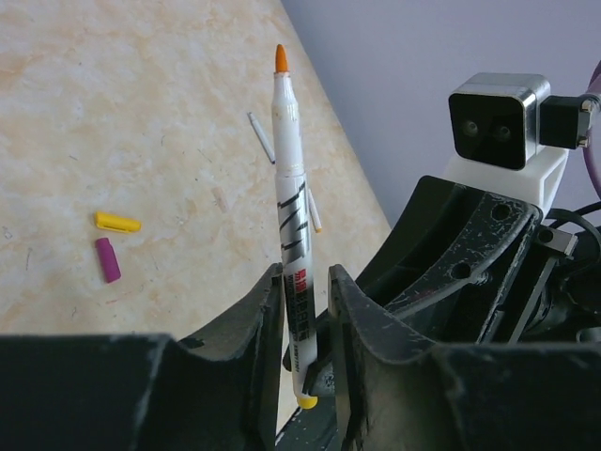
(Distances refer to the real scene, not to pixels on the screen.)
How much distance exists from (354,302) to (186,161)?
38.6cm

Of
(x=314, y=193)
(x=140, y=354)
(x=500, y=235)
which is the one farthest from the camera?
(x=314, y=193)

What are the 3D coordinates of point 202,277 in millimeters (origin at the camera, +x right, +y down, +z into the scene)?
(-115, 57, 408)

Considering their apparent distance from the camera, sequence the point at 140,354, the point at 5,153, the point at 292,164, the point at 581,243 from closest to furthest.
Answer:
1. the point at 140,354
2. the point at 292,164
3. the point at 581,243
4. the point at 5,153

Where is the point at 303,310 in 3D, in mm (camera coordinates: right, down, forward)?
(-1, 30, 130)

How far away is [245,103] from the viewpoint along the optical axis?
1.815 ft

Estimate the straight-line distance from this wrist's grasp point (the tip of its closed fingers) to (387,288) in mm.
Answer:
45

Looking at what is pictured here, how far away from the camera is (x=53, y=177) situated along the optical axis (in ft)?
1.07

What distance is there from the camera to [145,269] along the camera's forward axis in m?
0.36

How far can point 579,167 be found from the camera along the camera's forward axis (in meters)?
0.63

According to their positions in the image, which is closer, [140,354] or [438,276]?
[140,354]

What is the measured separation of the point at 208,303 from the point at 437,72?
0.57m

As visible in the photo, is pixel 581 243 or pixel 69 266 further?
pixel 69 266

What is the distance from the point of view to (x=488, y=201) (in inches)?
6.68

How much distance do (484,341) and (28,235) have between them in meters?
0.34

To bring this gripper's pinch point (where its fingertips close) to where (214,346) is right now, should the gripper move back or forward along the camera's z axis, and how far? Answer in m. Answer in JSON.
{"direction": "back", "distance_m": 0.079}

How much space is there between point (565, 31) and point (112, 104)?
65.6 cm

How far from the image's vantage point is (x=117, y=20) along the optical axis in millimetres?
428

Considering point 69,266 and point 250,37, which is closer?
point 69,266

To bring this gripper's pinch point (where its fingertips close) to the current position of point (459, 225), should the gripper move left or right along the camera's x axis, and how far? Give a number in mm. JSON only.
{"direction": "right", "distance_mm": 78}

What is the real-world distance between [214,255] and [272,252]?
0.309ft

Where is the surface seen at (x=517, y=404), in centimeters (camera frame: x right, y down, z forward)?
(1.8, 1.5, 3.1)

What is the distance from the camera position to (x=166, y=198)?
405 mm

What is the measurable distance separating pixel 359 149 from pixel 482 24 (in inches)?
12.38

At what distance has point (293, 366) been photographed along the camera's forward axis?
0.14 metres

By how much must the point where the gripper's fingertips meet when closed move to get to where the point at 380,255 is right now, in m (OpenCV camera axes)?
(0.037, -0.005, 0.034)

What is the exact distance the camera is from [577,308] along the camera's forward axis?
9.09 inches
